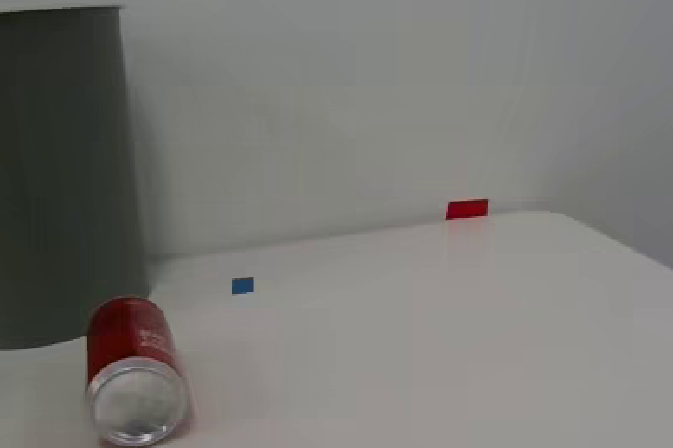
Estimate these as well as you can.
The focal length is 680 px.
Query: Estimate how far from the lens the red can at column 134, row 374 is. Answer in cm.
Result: approximately 34.8 centimeters
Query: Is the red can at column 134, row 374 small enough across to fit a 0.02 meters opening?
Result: no
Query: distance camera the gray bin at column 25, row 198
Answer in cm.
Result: approximately 46.5 centimeters
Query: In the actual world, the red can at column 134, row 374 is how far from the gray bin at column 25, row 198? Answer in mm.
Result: approximately 194 millimeters
